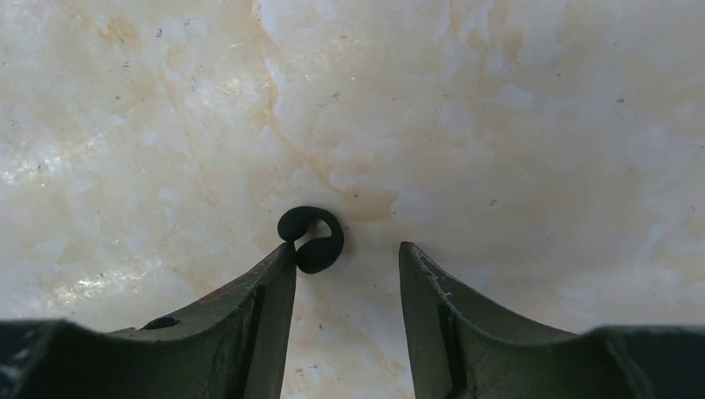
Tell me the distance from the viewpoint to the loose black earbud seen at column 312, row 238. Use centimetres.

Approx. 15.5 centimetres

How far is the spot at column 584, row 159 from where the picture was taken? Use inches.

Approx. 5.2 inches

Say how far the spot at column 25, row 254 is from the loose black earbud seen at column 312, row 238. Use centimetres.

Approx. 13.7 centimetres

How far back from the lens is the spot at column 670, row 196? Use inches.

Approx. 5.3 inches

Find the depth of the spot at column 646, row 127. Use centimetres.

Approx. 12.8 centimetres

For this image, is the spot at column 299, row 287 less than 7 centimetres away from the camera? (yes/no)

No

